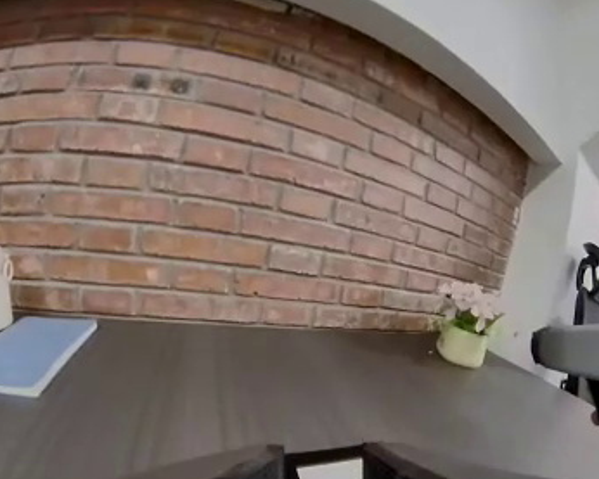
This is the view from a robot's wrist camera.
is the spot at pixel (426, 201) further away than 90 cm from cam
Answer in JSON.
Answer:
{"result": false}
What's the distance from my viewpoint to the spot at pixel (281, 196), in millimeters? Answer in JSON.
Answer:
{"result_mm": 536}
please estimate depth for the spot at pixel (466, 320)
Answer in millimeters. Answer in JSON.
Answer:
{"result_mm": 465}
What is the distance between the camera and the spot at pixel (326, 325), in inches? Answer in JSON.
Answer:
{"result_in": 22.7}
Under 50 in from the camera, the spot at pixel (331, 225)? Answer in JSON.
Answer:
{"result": true}
